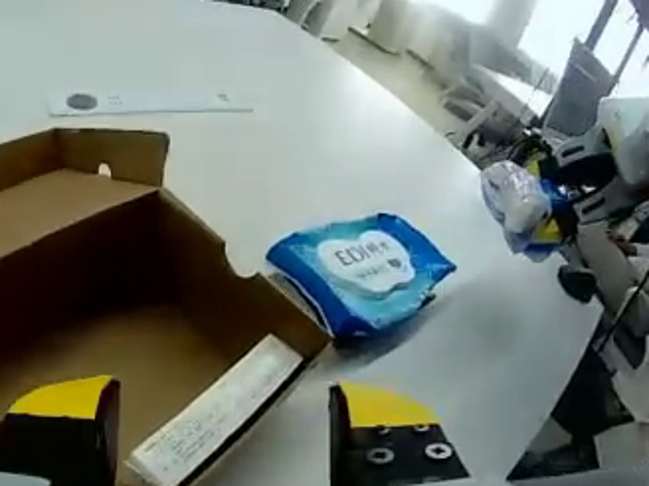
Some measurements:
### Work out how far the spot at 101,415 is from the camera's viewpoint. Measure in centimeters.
7.9

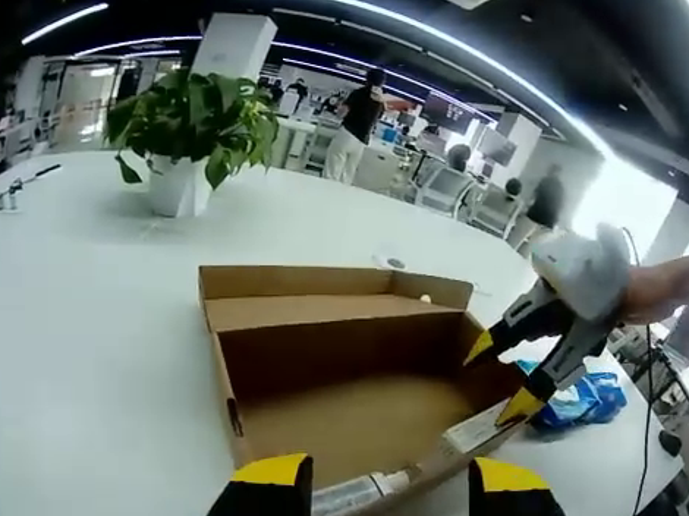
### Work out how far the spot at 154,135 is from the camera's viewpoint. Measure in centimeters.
42.0

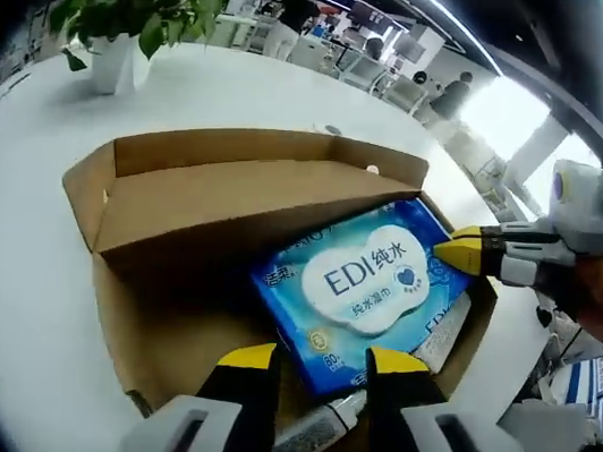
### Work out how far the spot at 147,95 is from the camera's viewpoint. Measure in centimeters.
32.7

